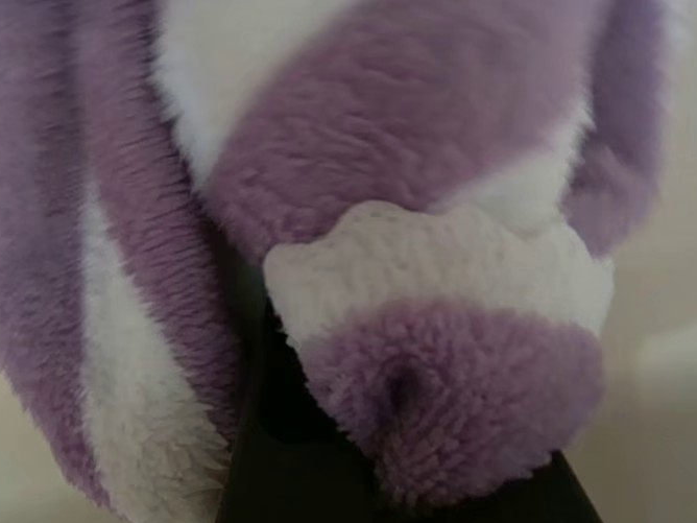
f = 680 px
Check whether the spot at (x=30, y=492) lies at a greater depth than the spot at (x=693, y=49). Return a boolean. True
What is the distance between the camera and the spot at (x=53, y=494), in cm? 17.6 centimetres
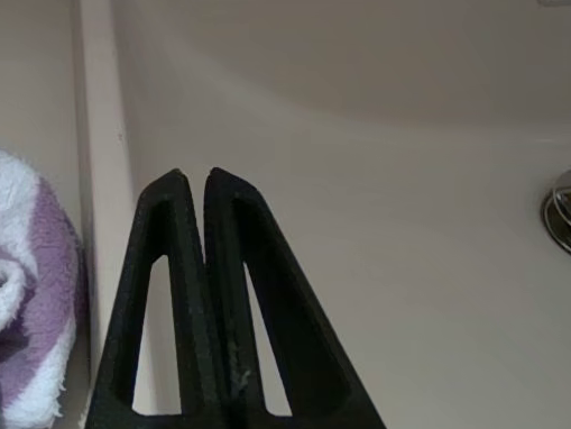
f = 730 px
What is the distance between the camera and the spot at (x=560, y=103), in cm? 51.4 centimetres
